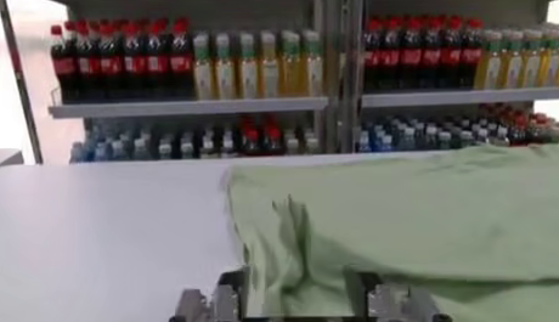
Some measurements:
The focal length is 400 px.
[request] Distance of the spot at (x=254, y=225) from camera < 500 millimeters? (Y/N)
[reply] Y
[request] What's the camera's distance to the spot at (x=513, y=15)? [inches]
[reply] approx. 64.4 inches
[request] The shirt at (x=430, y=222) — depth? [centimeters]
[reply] approx. 38.5 centimeters
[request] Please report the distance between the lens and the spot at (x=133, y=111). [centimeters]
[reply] approx. 120.4 centimeters
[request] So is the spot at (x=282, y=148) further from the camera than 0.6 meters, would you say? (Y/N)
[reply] Y
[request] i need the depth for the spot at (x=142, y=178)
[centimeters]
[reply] approx. 48.1 centimeters
